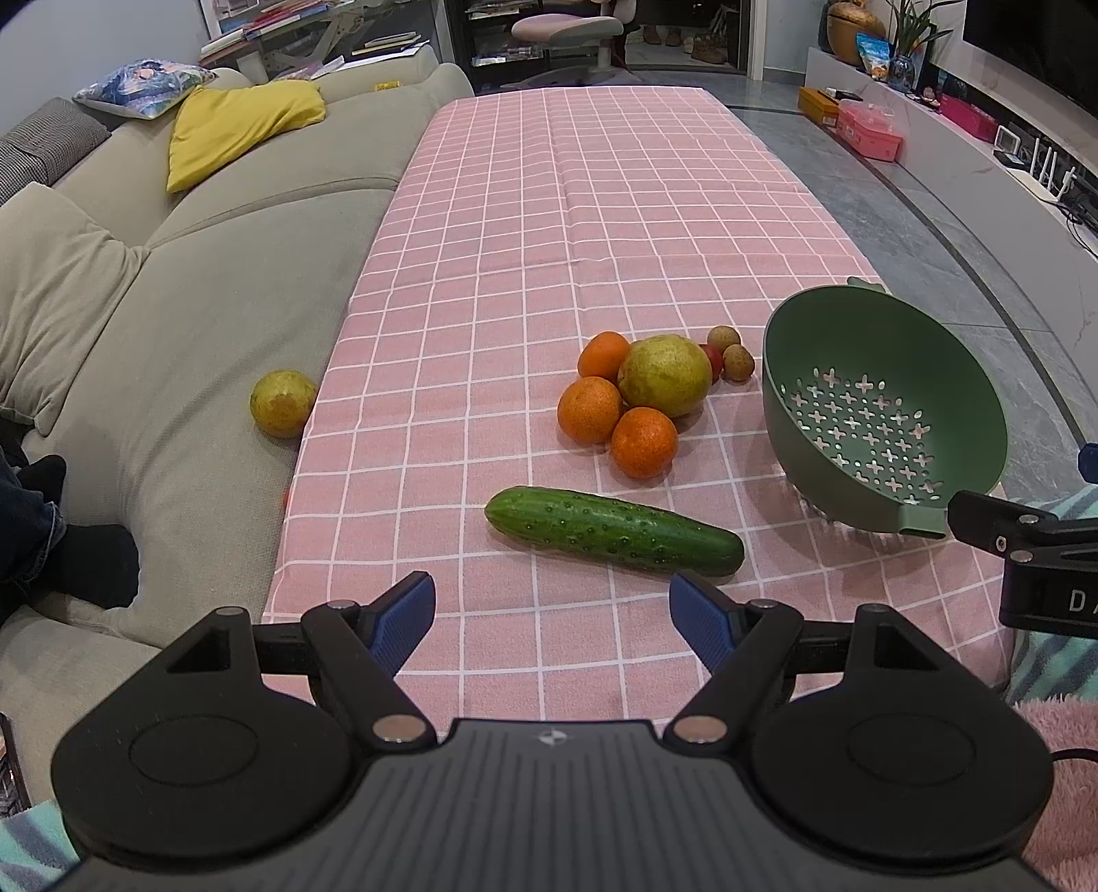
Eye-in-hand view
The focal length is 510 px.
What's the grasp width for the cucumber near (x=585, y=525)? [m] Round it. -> 0.04 m
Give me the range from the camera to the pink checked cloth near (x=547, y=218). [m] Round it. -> 0.56 m
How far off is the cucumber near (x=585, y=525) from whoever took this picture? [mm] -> 301 mm
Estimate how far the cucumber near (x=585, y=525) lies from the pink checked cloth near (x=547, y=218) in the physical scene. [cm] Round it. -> 42 cm
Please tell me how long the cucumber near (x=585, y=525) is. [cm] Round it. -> 16 cm
